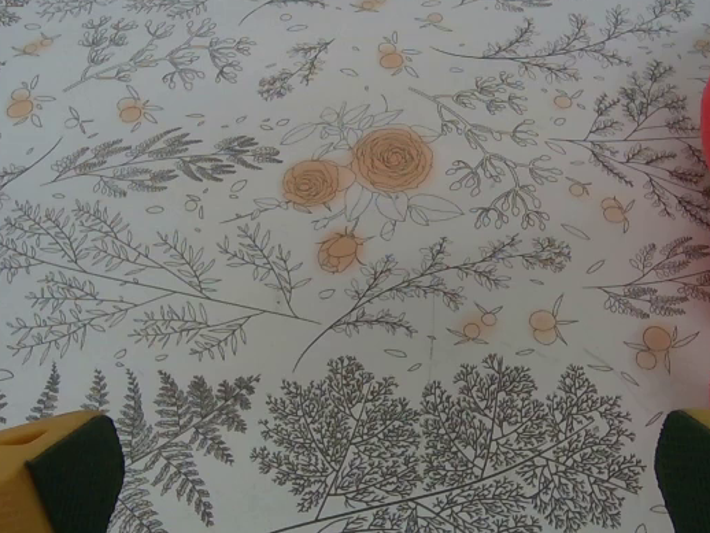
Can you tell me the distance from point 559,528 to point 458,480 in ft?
0.13

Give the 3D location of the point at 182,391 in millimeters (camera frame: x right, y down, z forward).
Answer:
(-68, 49, 220)

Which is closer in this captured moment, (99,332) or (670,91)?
(99,332)

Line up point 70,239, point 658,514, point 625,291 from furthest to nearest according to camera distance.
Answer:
point 70,239 > point 625,291 > point 658,514

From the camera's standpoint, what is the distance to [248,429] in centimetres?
21.2

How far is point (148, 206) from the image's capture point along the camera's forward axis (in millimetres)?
257

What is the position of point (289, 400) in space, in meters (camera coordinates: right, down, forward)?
(-0.025, 0.053, 0.216)

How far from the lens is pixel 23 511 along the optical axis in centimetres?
7.5

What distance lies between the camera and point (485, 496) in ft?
0.65

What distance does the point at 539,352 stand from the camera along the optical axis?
21.9 centimetres

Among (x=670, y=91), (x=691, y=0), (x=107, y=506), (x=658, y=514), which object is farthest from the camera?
(x=691, y=0)

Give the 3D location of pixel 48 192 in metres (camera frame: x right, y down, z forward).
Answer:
(-0.145, -0.035, 0.262)

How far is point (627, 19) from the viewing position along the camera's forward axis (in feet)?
0.98

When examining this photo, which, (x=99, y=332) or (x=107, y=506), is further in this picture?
(x=99, y=332)

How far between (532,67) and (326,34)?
0.380 feet

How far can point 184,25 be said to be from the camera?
30.7cm

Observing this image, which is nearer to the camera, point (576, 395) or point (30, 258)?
point (576, 395)

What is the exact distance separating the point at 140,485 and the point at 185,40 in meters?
0.23

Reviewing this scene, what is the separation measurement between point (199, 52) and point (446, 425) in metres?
0.23

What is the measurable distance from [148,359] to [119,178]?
9.3cm

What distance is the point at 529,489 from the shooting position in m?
0.20

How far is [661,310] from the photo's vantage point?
224 mm

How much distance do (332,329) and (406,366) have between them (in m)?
0.03
